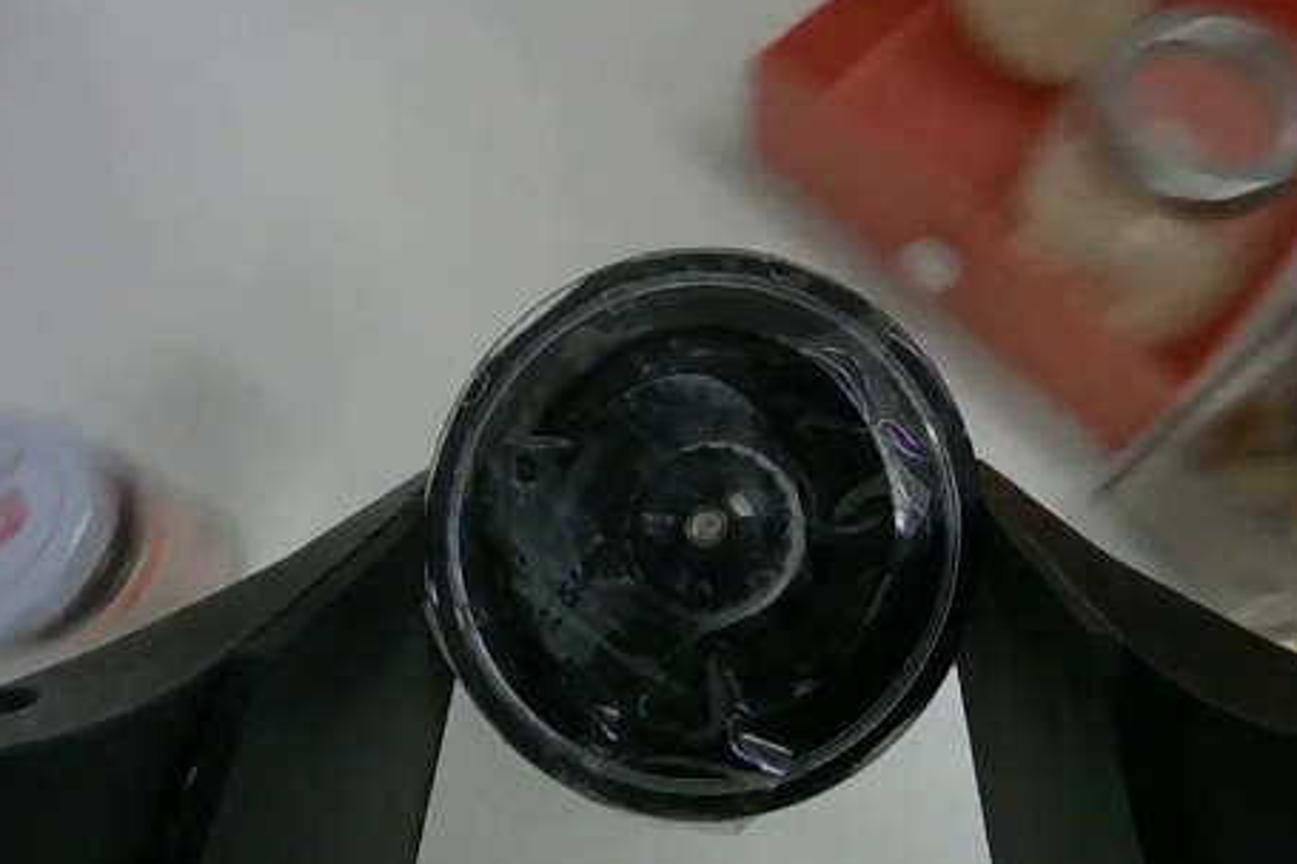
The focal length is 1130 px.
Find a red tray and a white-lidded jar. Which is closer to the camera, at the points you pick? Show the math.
Red tray: at (910, 121), depth ~ 44.8 cm
White-lidded jar: at (7, 534), depth ~ 28.8 cm
Depths: 28.8 < 44.8
Closer: white-lidded jar
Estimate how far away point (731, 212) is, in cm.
43.5
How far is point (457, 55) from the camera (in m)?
0.46
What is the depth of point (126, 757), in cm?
6.9
